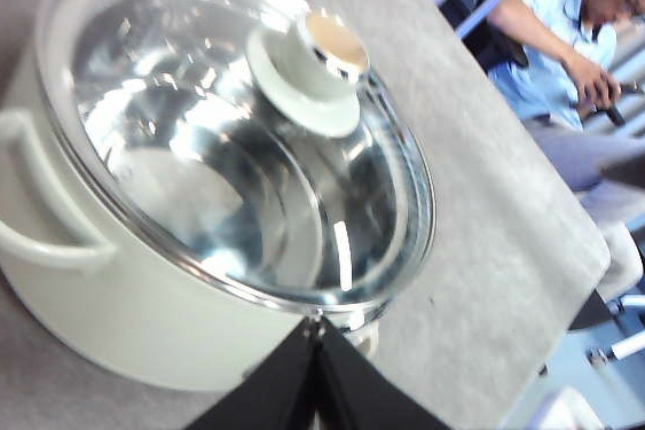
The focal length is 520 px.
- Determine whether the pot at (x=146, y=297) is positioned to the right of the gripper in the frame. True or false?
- false
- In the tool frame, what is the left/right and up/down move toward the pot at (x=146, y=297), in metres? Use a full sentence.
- The sideways and vertical offset from the gripper's axis to the pot at (x=146, y=297) is 0.072 m to the left and 0.034 m down.
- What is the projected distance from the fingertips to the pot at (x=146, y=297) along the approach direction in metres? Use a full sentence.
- Moving straight along its axis, the tool tip reaches the level of the pot at (x=146, y=297) after 0.084 m.
